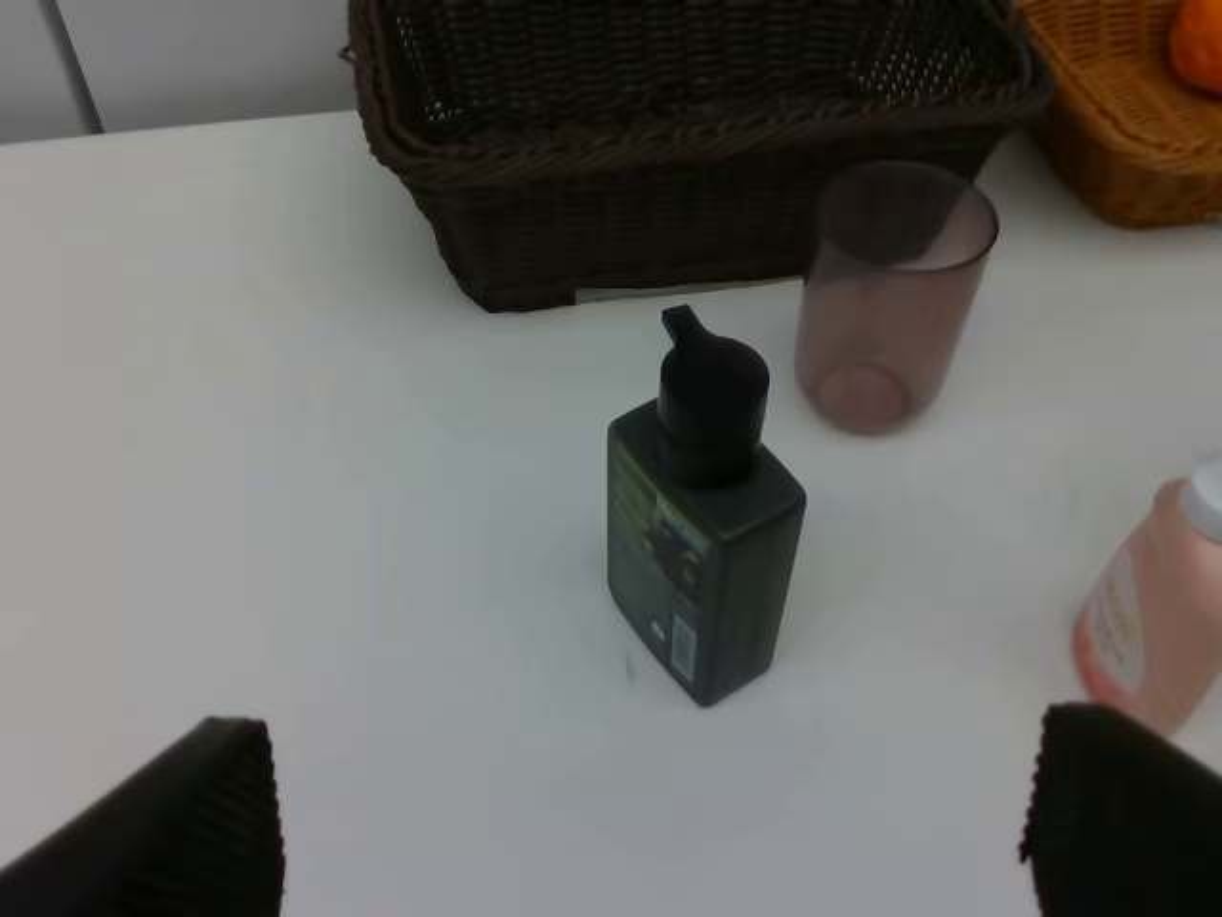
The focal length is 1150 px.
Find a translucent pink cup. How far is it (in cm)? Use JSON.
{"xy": [892, 297], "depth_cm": 42.9}
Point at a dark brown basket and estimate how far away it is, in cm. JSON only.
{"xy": [726, 211], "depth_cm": 50.8}
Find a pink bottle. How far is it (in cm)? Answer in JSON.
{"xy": [1156, 612], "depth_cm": 36.9}
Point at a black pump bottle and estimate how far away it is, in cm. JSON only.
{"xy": [703, 545], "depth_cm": 34.1}
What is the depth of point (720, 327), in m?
0.538
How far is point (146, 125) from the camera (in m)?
0.646
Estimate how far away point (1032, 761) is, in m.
0.401
